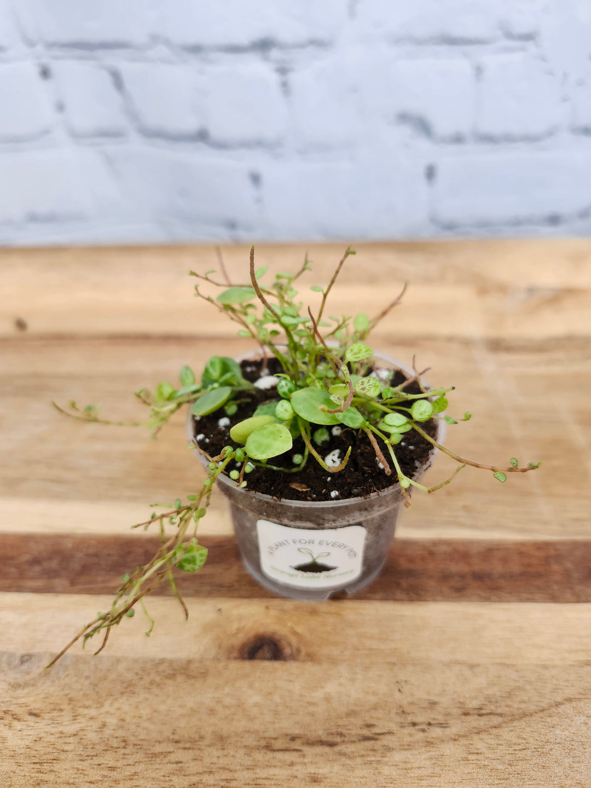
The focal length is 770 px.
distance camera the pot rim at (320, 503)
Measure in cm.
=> 19.2 cm
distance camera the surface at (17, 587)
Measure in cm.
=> 23.7 cm
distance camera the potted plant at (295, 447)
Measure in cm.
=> 20.9 cm
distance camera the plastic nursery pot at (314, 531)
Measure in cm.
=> 20.3 cm
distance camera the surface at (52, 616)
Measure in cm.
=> 22.9 cm
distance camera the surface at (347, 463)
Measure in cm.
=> 20.3 cm
